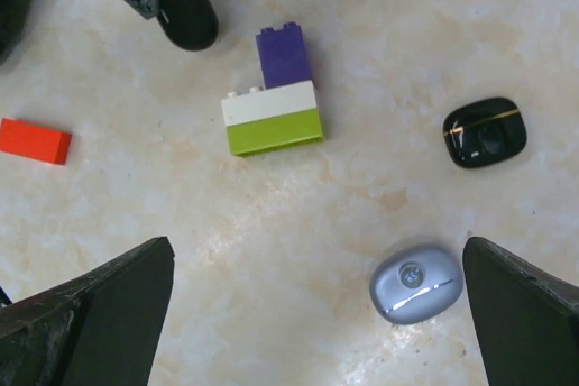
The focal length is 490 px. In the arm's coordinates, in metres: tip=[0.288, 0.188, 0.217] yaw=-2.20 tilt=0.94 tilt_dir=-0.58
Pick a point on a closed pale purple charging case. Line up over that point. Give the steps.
Closed pale purple charging case: at (418, 285)
Where the gripper would land: (341, 228)
Gap right in the image: about 0.051 m
Gap up in the image: about -0.037 m
Image right, in the arm's axes = (cos(yaw), sin(yaw)) = (cos(-2.20), sin(-2.20)) = (-0.589, -0.808)
Image up, in the arm's axes = (-sin(yaw), cos(yaw)) = (0.808, -0.589)
Move = gap right * image right + gap up * image up = 0.051 * (-0.589, -0.808) + (-0.037) * (0.808, -0.589) = (-0.060, -0.019) m
Target = tip + move = (0.288, 0.188) + (-0.060, -0.019) = (0.228, 0.169) m
Distance to move = sqrt((-0.060)^2 + (-0.019)^2) = 0.063 m
Lined up before the move (within 0.02 m)? 0.063 >= 0.02, so no
